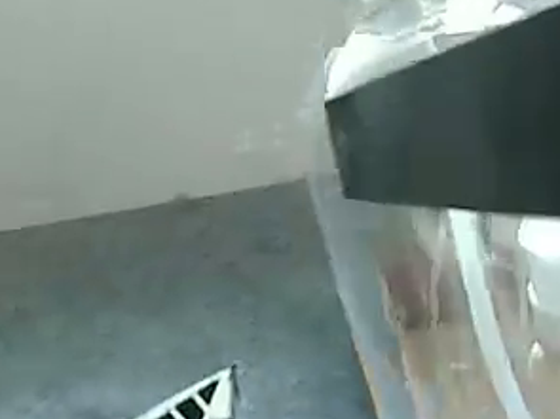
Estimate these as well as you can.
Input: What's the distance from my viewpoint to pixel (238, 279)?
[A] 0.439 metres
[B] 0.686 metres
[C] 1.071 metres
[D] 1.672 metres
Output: [A] 0.439 metres
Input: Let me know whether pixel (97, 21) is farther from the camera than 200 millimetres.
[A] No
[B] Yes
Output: [B] Yes
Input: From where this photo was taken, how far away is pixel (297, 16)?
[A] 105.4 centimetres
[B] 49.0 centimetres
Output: [B] 49.0 centimetres
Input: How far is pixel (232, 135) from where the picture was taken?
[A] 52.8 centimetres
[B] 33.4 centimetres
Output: [A] 52.8 centimetres
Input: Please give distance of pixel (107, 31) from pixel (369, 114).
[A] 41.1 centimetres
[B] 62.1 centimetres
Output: [A] 41.1 centimetres
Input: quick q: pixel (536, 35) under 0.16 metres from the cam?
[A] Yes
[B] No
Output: [A] Yes
